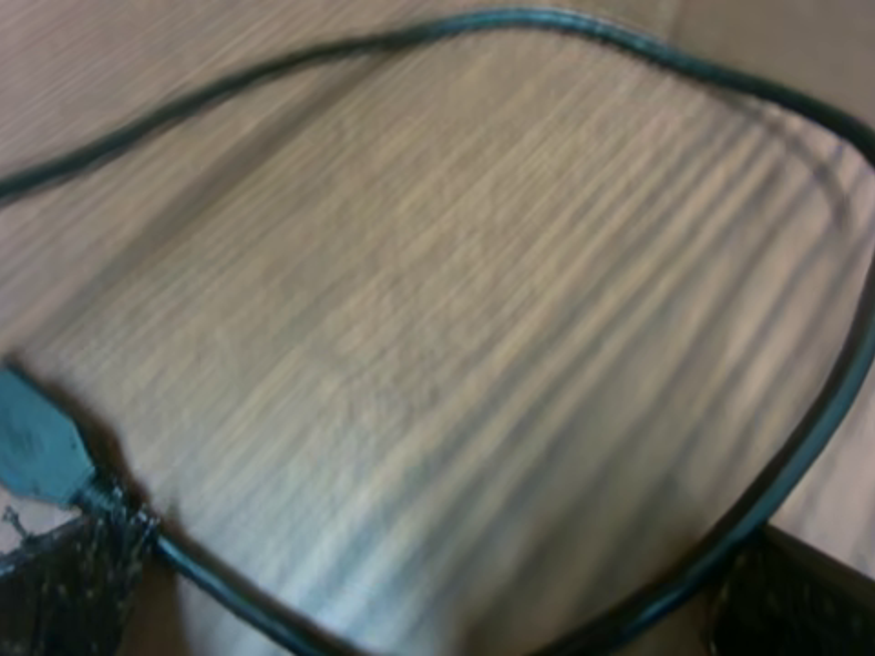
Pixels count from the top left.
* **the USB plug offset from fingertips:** 8.0 cm left, 0.8 cm up and 2.0 cm forward
